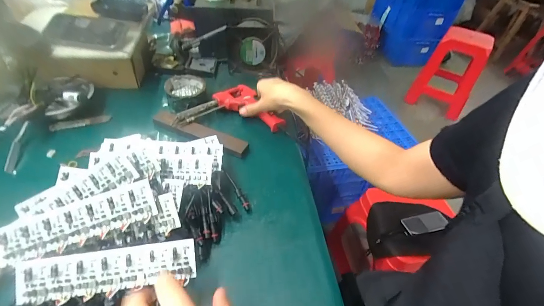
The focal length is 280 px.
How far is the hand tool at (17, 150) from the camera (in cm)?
46.0
